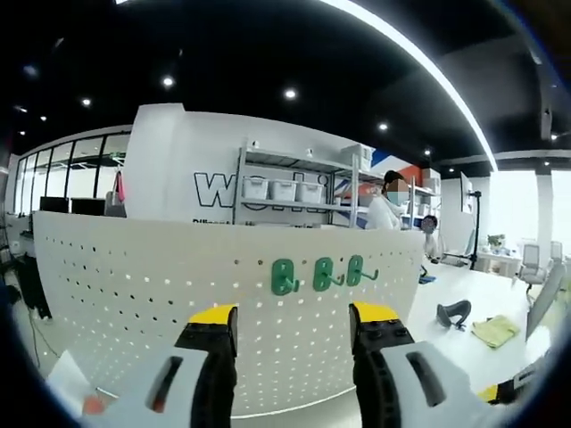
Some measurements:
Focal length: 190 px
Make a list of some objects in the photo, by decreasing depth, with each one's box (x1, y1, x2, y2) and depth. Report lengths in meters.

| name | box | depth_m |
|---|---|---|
| white storage bin | [418, 204, 430, 217] | 3.119 |
| white storage bin | [340, 144, 375, 172] | 2.590 |
| white storage bin | [296, 182, 324, 204] | 2.203 |
| metal shelving unit | [232, 147, 437, 227] | 2.151 |
| white storage bin | [269, 179, 297, 202] | 2.137 |
| white storage bin | [243, 177, 269, 200] | 2.053 |
| green hook | [283, 276, 300, 292] | 0.208 |

